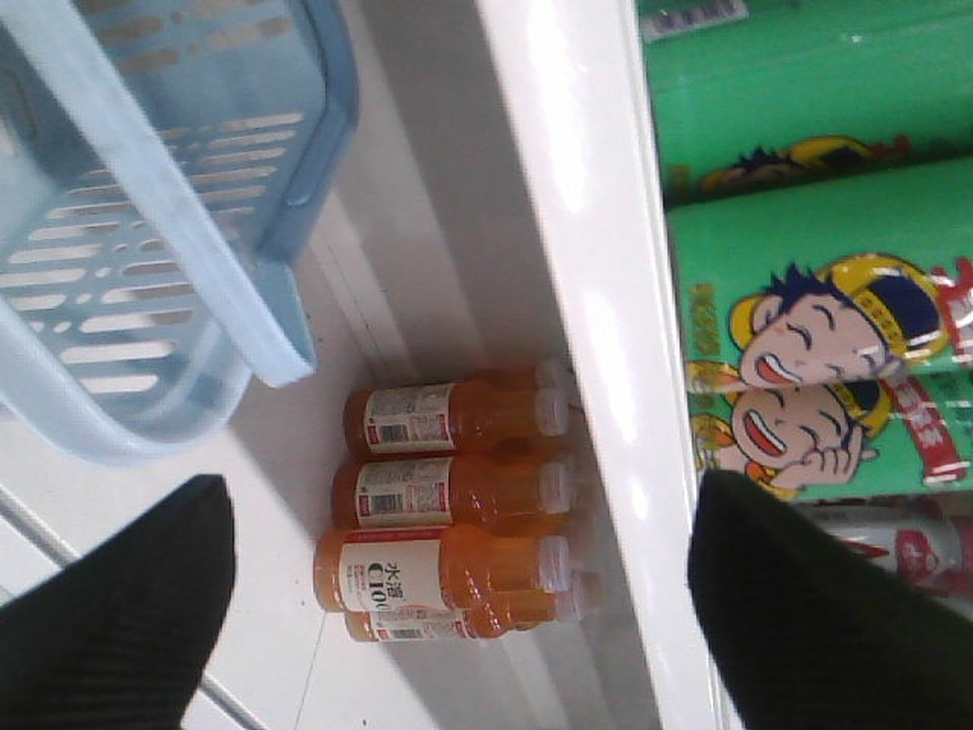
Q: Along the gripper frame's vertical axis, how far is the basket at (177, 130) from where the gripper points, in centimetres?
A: Move 2.9 centimetres up.
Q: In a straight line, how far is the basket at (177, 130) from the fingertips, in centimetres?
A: My estimate: 32.5 centimetres.
